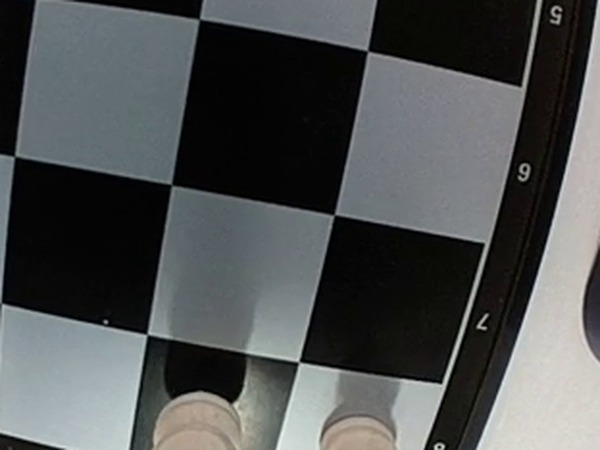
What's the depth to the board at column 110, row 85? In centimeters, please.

About 11.8 centimeters

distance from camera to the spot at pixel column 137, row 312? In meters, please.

About 0.129 meters

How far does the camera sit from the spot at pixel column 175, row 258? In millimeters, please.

About 127 millimeters

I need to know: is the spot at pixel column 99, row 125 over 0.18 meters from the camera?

Nope

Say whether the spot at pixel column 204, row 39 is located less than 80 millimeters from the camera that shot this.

Nope

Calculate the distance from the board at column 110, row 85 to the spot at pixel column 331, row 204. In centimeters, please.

About 4.8 centimeters

